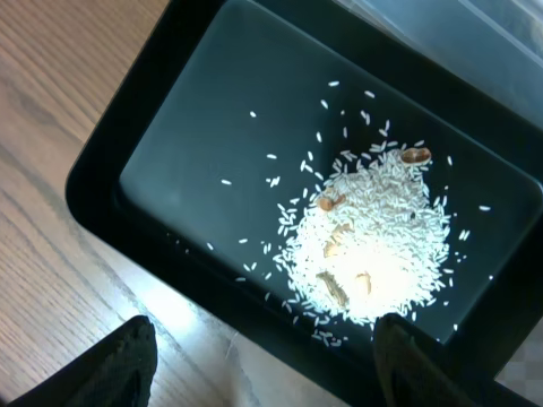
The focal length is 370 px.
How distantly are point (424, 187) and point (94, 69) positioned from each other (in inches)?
9.38

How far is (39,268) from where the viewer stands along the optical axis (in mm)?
264

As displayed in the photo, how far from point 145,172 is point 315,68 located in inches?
5.28

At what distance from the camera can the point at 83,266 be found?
0.859ft

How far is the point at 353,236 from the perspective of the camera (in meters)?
0.24

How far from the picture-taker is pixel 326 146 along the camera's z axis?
0.24 metres

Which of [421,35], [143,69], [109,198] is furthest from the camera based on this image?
[109,198]

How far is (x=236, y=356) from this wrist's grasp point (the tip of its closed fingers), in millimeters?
182

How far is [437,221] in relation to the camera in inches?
9.47

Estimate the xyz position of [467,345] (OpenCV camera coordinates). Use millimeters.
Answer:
(125, 90, 235)

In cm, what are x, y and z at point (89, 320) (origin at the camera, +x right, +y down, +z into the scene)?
(-13.3, 8.6, 26.4)

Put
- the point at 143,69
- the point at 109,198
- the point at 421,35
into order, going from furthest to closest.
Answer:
the point at 109,198, the point at 421,35, the point at 143,69

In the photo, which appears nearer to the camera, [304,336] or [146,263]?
[146,263]

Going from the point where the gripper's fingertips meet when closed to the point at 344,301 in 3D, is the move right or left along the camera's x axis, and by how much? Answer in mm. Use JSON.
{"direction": "right", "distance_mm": 52}

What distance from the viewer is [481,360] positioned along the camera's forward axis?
0.724ft

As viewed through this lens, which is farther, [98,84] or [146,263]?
[98,84]

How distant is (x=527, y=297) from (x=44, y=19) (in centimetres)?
36.2

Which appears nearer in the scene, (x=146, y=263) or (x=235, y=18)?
(x=146, y=263)

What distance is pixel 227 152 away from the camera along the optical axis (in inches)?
9.74

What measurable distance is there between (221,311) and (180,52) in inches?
6.52

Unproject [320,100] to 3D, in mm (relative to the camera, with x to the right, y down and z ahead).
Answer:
(32, -68, 241)

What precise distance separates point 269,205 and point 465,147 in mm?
131

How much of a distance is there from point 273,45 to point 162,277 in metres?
0.16

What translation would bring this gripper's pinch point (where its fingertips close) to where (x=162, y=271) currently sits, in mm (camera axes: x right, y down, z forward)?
(-64, 8, 128)

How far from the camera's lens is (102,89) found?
9.95 inches

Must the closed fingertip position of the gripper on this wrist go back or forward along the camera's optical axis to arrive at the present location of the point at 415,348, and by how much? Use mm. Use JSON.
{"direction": "back", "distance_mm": 20}

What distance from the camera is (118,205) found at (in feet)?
0.84
